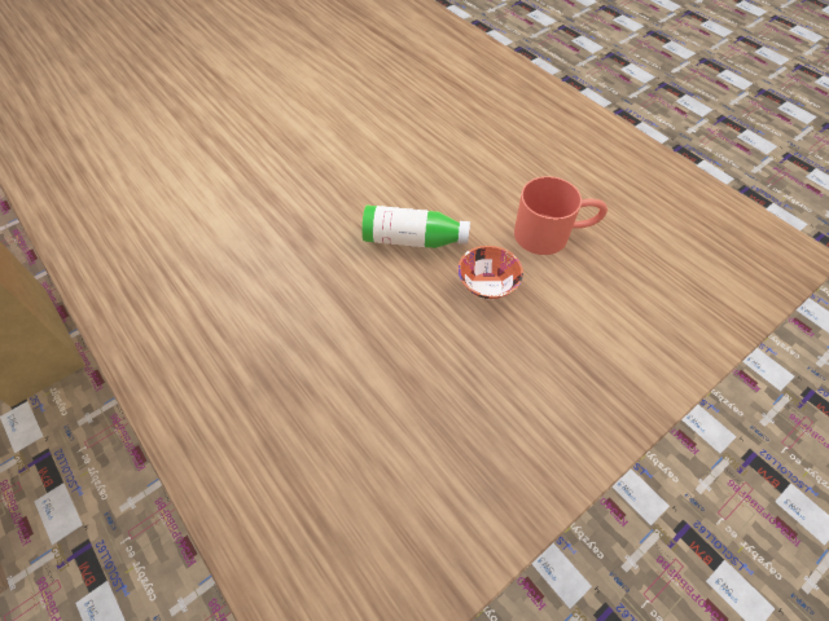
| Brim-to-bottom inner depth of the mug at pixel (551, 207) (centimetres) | 6.7 |
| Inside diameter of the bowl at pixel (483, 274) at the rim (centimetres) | 7.5 |
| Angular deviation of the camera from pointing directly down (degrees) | 34 |
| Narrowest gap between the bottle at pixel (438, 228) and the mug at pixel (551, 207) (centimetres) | 6.4 |
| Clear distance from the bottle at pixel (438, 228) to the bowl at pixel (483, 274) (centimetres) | 2.1 |
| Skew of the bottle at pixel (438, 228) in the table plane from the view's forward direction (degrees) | 83 |
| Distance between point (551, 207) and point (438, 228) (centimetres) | 17.2 |
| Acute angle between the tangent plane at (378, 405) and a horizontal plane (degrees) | 0 |
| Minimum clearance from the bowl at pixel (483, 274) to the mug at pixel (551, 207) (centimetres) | 4.2 |
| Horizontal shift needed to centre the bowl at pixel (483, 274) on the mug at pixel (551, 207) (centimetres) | 12.0 |
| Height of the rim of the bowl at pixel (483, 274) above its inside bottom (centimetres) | 3.1 |
